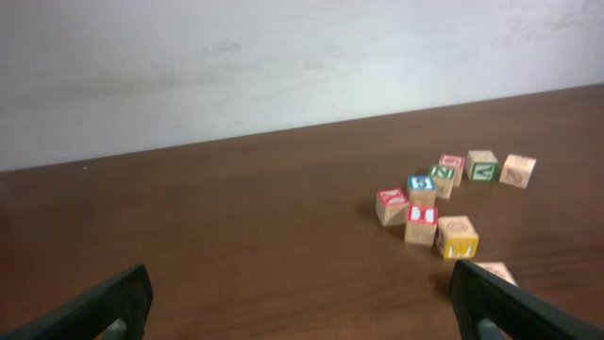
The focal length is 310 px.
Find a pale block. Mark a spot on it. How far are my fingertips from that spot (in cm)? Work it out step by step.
Where the fingertips would meet: pixel (299, 279), depth ≈ 9.5 cm
Pale block: pixel (519, 165), depth ≈ 39.3 cm
Forward = object depth − fingertip depth = 39.3 − 9.5 = 29.8 cm
Right of the fingertips ≈ 28.2 cm
Down from the fingertips ≈ -4.0 cm
Total distance = √(forward² + right² + down²) = √(29.8² + 28.2² + (-4.0)²) = 41.2 cm
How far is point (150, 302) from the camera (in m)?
0.096
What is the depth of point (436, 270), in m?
0.305
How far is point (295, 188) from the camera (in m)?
0.451
